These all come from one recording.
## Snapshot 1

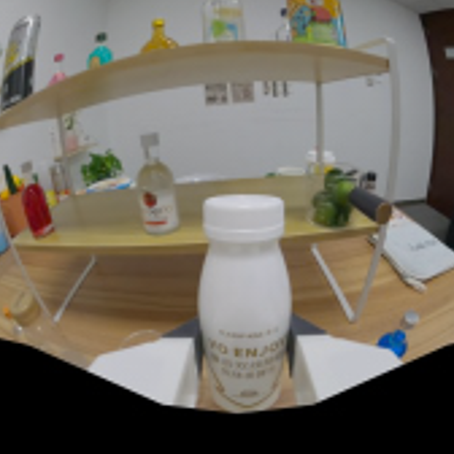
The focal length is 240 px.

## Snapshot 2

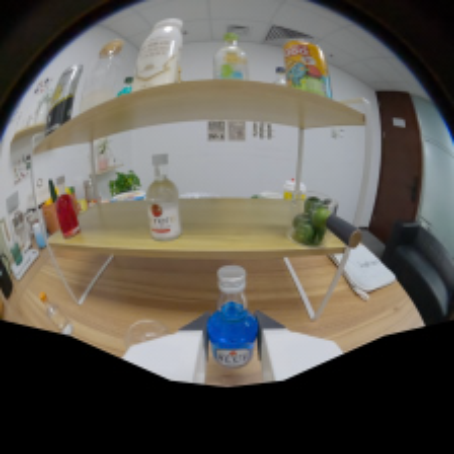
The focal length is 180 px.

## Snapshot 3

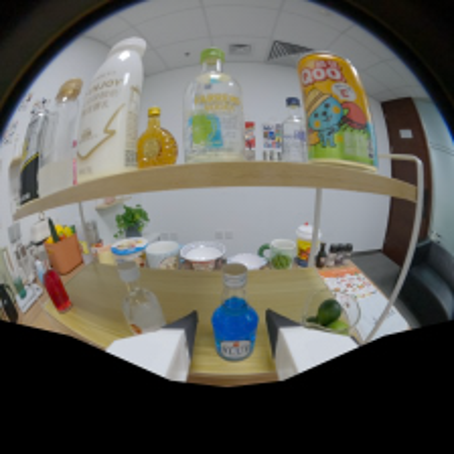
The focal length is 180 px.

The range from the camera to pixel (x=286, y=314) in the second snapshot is 0.281 metres.
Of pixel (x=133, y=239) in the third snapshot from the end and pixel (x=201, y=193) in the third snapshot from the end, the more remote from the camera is pixel (x=201, y=193) in the third snapshot from the end.
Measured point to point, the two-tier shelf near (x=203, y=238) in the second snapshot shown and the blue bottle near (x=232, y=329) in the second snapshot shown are 0.129 metres apart.
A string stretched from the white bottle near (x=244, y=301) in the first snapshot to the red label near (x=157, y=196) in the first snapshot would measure 0.150 metres.
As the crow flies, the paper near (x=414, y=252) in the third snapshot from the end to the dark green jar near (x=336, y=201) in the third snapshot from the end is 0.325 metres.
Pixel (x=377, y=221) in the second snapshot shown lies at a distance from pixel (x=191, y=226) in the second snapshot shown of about 3.031 metres.
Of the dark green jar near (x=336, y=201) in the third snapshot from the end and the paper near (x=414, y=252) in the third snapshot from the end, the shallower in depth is the dark green jar.
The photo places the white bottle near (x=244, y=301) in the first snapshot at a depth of 0.093 metres.
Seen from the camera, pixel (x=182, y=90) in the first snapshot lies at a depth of 1.695 metres.
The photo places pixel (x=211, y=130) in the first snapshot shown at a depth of 1.865 metres.
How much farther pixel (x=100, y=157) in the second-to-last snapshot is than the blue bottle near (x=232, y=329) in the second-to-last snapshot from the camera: 0.991 metres.
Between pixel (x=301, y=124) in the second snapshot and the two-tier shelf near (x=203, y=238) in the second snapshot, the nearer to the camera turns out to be the two-tier shelf near (x=203, y=238) in the second snapshot.
